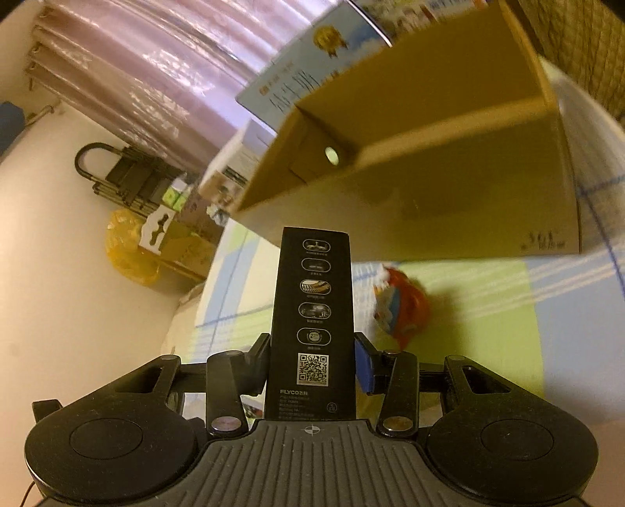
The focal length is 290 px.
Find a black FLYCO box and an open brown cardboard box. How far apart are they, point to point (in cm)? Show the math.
Black FLYCO box: pixel (312, 307), depth ≈ 13.0 cm
Open brown cardboard box: pixel (449, 187), depth ≈ 14.8 cm
Difference in the image plane ≈ 10.0 cm
Depth difference = 14.8 - 13.0 = 1.8 cm
Straight-line distance = √(difference in the image plane² + depth difference²) = √(10.0² + 1.8²) = 10.2 cm
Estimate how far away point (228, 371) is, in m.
0.08
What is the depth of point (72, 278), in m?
1.31
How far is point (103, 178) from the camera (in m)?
1.57
